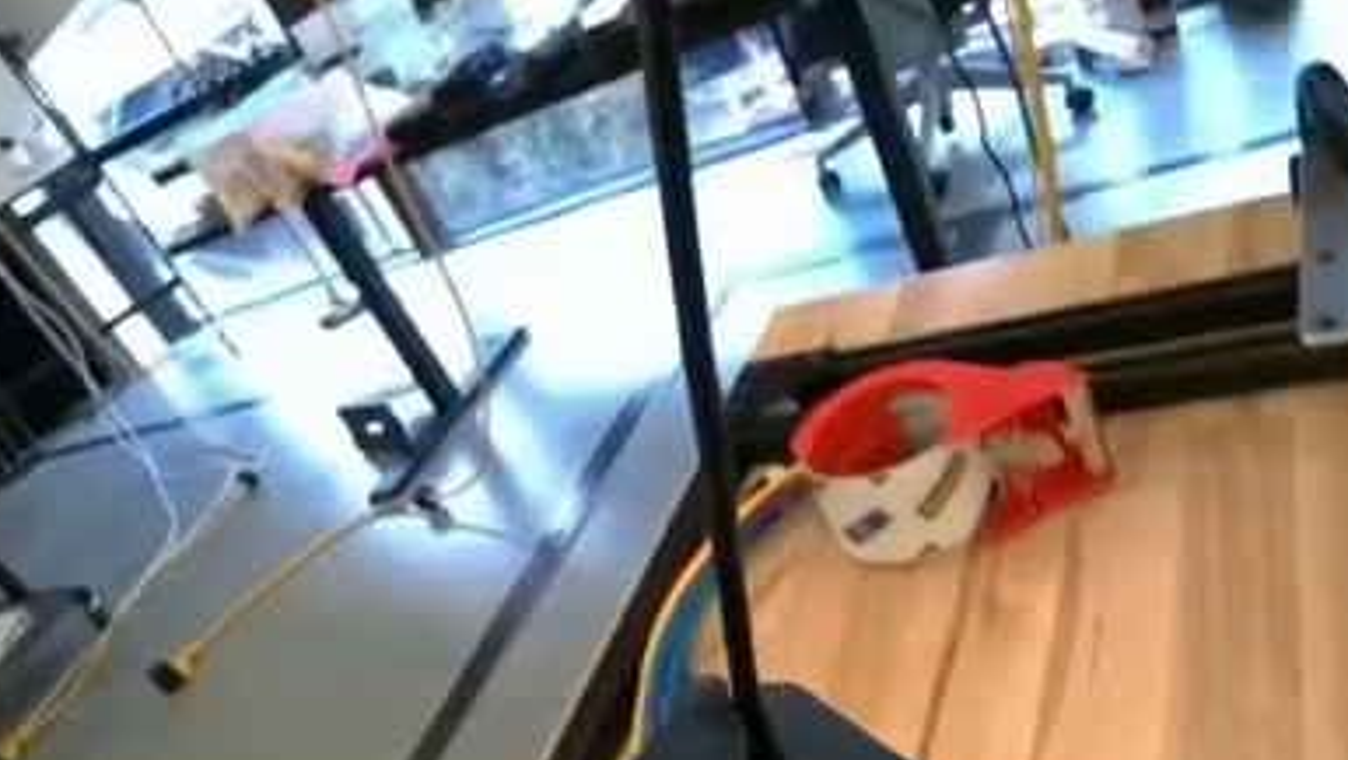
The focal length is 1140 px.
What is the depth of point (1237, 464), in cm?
43.6
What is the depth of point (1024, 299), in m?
0.57
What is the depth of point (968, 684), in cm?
42.0
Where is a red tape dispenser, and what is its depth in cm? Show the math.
Location: (947, 443)
Opposite edges: (816, 486), (1093, 412)
Size in pixels = √((1093 - 816)² + (486 - 412)²) = 287 px
Physical size ≈ 11.6 cm
Distance from the camera = focal length × physical size / size in pixels = 1140 × 11.6 / 287 = 46.1 cm
